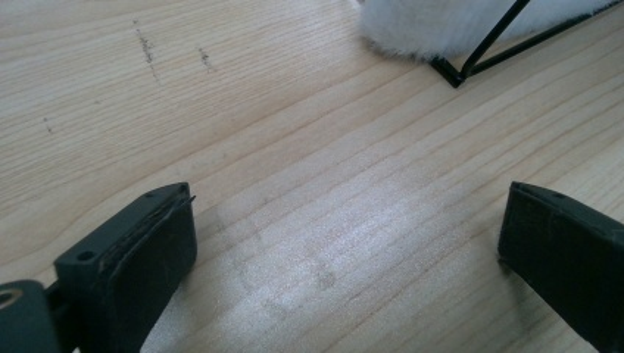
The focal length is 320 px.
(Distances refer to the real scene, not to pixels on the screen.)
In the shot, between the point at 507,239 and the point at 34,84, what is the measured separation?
0.181 metres

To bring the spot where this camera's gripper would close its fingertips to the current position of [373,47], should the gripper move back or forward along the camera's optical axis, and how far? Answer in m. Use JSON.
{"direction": "forward", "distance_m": 0.022}

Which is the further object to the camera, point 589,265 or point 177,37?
point 177,37

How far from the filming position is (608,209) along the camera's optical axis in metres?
0.102

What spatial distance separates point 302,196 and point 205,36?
0.089m

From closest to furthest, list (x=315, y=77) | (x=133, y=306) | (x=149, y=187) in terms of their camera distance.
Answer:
(x=133, y=306)
(x=149, y=187)
(x=315, y=77)

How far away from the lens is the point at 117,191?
0.355 feet

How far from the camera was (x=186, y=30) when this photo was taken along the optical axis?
143 millimetres

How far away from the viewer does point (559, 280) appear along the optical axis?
0.225 feet

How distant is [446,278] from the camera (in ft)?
0.307

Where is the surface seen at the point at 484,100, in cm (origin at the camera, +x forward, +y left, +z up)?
(12.3, -6.7, 2.9)

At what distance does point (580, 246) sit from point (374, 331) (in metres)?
0.052

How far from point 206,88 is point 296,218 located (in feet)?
0.217

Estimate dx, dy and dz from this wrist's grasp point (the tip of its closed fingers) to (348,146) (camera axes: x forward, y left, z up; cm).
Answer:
(0.1, -0.3, 1.8)

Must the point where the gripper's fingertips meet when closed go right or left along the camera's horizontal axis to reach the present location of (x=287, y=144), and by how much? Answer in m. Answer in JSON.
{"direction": "left", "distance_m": 0.018}

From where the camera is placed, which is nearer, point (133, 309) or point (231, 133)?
point (133, 309)

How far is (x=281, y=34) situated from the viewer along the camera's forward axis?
0.462 feet

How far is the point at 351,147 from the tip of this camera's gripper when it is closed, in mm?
18

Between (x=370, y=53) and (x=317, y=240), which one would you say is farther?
(x=370, y=53)

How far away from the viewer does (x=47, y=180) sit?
0.110 metres

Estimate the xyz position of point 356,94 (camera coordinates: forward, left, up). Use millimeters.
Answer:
(125, -17, 32)

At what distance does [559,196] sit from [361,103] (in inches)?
2.79

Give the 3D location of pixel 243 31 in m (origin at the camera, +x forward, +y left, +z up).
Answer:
(0.142, 0.031, 0.065)

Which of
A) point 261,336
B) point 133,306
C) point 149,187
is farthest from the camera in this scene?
point 149,187

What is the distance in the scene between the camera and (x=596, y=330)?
0.062 m

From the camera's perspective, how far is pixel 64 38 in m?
0.142

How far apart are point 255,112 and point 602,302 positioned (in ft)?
0.360
